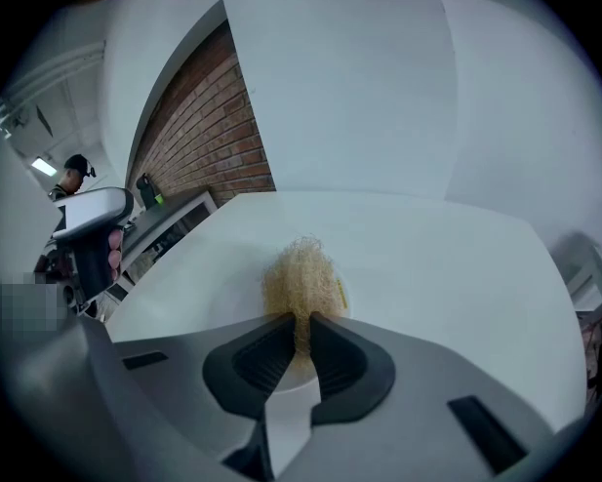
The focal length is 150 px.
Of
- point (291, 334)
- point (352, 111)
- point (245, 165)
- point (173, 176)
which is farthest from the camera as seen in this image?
point (173, 176)

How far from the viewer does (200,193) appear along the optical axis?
0.809 m

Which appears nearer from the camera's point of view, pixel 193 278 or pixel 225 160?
pixel 193 278

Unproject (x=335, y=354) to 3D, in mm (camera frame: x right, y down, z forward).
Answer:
(19, 65, 71)

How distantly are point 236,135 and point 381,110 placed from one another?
593 mm

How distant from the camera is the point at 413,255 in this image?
0.160 meters

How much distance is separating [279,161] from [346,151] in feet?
0.545

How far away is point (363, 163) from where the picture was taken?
25.1 cm

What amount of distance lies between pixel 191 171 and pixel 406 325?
1.251 m

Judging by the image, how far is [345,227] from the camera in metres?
0.225

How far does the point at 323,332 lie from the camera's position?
0.085 meters

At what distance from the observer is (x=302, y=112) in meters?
0.232

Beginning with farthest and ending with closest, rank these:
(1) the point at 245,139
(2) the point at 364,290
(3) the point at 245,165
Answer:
(3) the point at 245,165, (1) the point at 245,139, (2) the point at 364,290

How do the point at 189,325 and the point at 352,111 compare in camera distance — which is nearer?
the point at 189,325

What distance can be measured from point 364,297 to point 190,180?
1.284 meters

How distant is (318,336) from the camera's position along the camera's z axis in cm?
9.0

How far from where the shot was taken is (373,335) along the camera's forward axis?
2.65 inches

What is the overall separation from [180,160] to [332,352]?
4.298ft

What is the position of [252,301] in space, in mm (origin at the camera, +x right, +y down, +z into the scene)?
(-59, 73, 168)

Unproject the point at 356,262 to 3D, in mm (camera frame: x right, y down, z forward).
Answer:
(69, 27, 175)

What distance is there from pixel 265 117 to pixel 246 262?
315mm

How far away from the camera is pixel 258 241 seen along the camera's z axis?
24.8 centimetres

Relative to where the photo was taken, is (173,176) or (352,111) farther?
(173,176)
